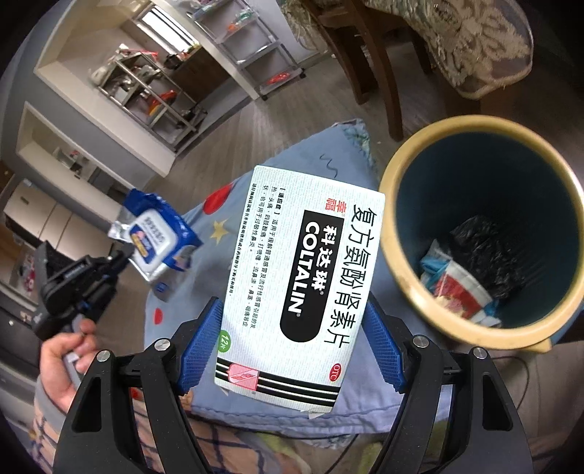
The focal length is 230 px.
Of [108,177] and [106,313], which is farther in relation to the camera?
[108,177]

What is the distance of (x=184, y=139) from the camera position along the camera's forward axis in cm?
214.9

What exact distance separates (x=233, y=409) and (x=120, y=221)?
0.991 ft

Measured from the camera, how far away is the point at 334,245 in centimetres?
10.5

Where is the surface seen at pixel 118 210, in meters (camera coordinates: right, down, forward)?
(-2.341, -0.412, 2.325)

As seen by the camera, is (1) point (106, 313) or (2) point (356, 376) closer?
(2) point (356, 376)

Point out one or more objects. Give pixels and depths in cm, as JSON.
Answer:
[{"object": "box", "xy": [303, 284], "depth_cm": 10.5}]

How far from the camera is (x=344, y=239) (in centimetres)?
10.5

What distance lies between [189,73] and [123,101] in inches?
57.75

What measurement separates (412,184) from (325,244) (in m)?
0.198

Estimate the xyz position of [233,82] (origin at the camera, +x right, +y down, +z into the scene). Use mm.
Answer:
(-802, -2161, 2426)

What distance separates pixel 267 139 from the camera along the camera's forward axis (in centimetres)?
99.4

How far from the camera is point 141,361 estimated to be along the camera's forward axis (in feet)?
0.197

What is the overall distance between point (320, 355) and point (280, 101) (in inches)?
54.77

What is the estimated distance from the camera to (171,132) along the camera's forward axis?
2112 millimetres

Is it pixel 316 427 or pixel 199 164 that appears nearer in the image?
pixel 316 427

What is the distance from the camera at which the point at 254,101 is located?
1439mm

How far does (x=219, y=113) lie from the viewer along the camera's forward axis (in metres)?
1.866
